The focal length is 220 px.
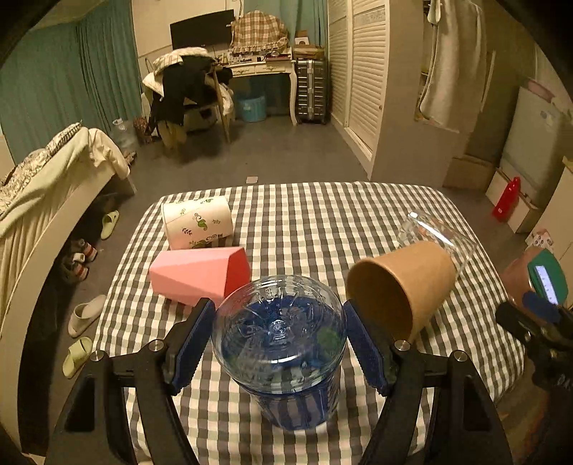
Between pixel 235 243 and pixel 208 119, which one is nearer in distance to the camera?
pixel 235 243

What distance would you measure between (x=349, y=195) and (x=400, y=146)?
3.415 ft

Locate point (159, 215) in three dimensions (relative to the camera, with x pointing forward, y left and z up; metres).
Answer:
(0.327, 0.200, 0.049)

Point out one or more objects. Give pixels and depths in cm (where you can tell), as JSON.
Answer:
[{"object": "bed", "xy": [43, 186]}, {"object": "blue label", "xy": [279, 343], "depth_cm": 8.8}, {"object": "brown paper cup", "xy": [400, 286]}, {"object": "pink faceted cup", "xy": [199, 273], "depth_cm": 18.2}, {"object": "checked table", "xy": [304, 222], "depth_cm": 30.2}, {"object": "clear glass", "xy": [436, 233]}]

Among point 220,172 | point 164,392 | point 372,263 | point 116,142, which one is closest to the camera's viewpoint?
point 164,392

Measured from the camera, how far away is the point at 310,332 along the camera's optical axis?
9.2 centimetres

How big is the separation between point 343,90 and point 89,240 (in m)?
2.298

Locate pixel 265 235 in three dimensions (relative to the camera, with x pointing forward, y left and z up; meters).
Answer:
(0.288, 0.018, 0.012)

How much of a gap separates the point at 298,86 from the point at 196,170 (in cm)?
127.3

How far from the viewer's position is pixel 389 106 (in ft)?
2.855

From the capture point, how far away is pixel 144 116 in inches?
81.04

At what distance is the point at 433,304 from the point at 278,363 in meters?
0.141

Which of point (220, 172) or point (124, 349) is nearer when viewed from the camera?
point (124, 349)

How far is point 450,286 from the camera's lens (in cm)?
15.9

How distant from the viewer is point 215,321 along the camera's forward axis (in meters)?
0.100

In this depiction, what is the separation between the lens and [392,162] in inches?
44.70

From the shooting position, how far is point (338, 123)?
71.07 inches

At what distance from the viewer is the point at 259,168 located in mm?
1431
